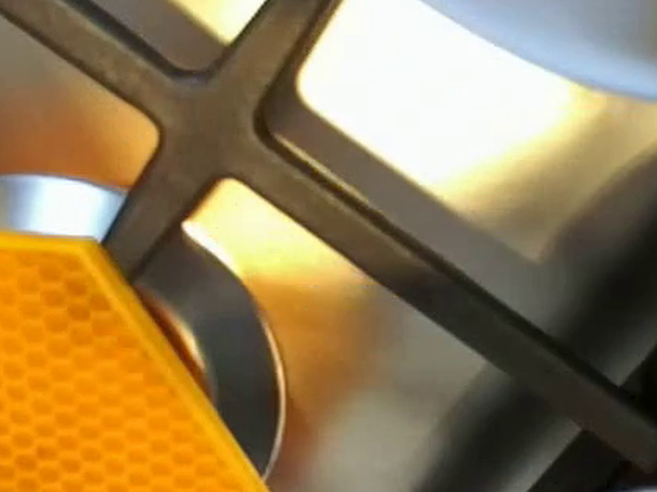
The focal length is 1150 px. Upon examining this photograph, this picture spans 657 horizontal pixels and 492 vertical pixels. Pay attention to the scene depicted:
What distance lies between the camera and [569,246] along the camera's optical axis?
1.039 feet

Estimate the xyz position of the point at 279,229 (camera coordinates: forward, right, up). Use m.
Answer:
(0.333, -0.013, 0.004)

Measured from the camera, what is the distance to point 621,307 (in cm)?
31.9

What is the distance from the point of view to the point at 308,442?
1.161ft

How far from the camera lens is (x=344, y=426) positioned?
350mm

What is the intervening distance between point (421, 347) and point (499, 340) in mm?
83

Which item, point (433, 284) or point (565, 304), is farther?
point (565, 304)

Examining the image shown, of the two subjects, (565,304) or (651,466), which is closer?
(651,466)

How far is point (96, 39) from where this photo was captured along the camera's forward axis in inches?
9.74

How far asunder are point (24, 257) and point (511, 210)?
0.419 ft

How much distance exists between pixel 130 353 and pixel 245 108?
0.059 metres

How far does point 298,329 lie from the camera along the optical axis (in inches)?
13.48

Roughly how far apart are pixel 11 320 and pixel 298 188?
0.067 metres

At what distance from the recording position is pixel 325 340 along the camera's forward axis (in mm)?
343

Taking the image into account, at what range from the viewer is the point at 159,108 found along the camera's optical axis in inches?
9.89

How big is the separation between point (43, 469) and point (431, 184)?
0.401 ft

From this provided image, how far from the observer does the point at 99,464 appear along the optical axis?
271 mm

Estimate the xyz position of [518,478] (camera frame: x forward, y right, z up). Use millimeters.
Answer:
(346, 58, -71)

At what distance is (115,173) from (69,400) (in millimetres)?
83

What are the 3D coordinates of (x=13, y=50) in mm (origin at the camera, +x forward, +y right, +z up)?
(323, -78, 49)
